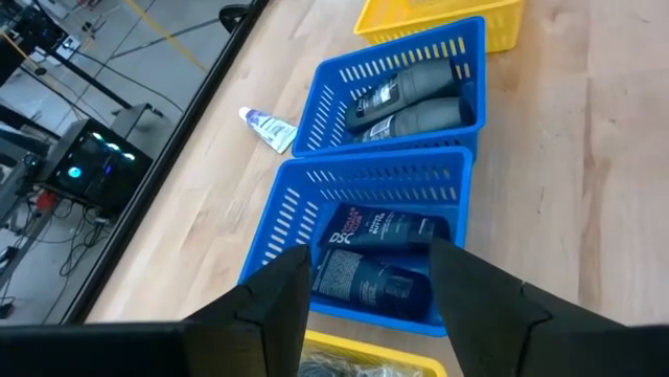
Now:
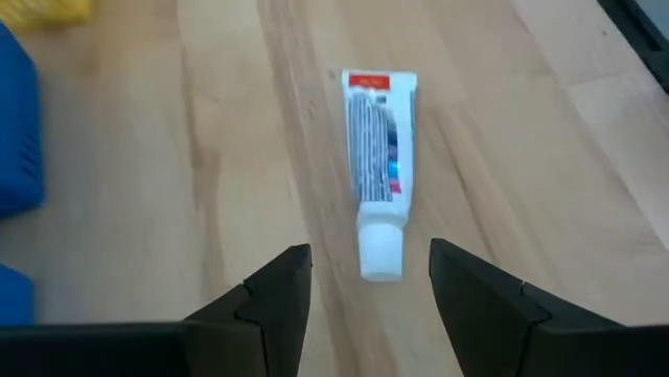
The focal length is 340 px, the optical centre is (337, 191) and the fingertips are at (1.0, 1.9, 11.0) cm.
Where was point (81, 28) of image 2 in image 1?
[504, 57]
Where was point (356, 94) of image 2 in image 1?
out of view
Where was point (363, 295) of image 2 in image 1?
out of view
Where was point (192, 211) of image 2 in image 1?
[579, 196]
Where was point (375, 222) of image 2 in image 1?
out of view
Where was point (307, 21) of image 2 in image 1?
out of view
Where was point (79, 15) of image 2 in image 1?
[506, 49]
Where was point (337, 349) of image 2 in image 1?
out of view
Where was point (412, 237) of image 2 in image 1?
out of view
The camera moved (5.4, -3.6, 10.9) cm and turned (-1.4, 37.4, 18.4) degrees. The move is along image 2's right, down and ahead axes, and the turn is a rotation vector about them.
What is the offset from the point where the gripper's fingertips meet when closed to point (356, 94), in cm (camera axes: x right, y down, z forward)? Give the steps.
Match in image 1: out of view, so can't triangulate
Depth ≈ 16.3 cm
Right of the camera = (x - centre x) · depth / focal length = (356 - 337) · 16.3 / 340 = 0.9 cm
Down from the camera = (y - centre y) · depth / focal length = (94 - 191) · 16.3 / 340 = -4.7 cm
From the fingertips = (right, down, depth) - fingertips = (0.9, -4.7, 16.3) - (1.0, 1.9, 11.0) = (-0.1, -6.6, 5.3) cm
Would closing now pinch that exact spot? no
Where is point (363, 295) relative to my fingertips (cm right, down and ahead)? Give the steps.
Match in image 1: out of view, so can't triangulate
Depth ≈ 13.6 cm
Right of the camera = (x - centre x) · depth / focal length = (363 - 337) · 13.6 / 340 = 1.0 cm
Down from the camera = (y - centre y) · depth / focal length = (295 - 191) · 13.6 / 340 = 4.2 cm
From the fingertips = (right, down, depth) - fingertips = (1.0, 4.2, 13.6) - (1.0, 1.9, 11.0) = (0.0, 2.3, 2.6) cm
Would closing now pinch that exact spot? no
